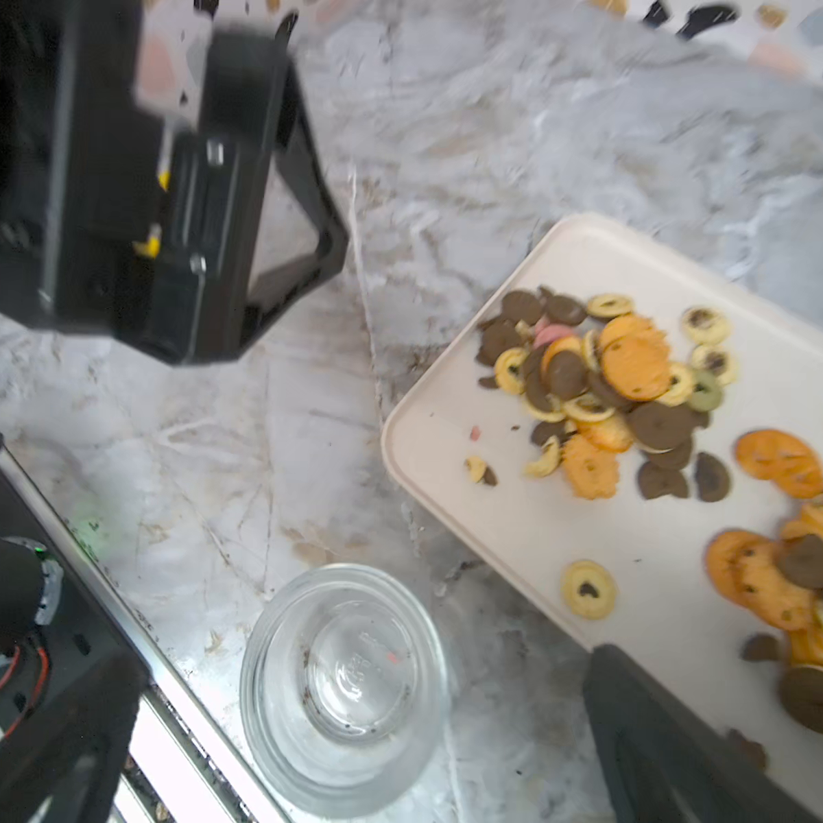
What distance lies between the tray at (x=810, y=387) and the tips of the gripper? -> Around 38 cm to the tray at (x=810, y=387).
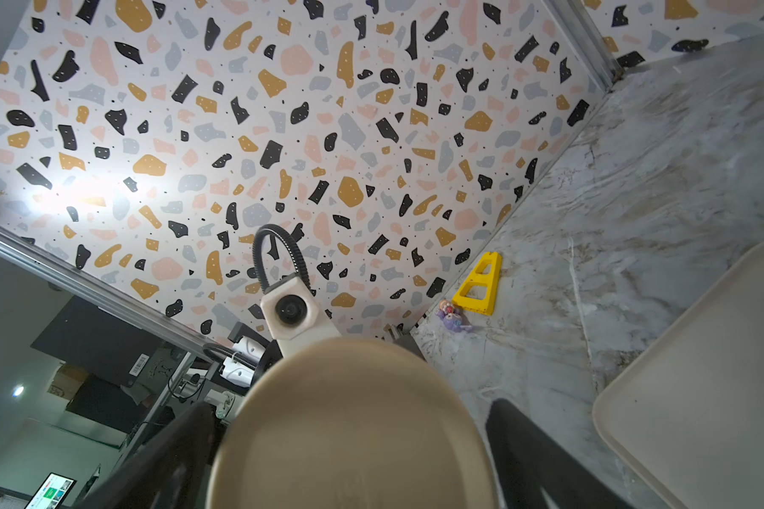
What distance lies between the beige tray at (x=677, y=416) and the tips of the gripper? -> Around 39 cm to the beige tray at (x=677, y=416).
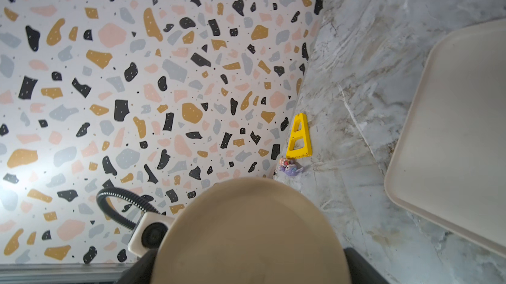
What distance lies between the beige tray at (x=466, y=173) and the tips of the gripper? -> Around 34 cm to the beige tray at (x=466, y=173).
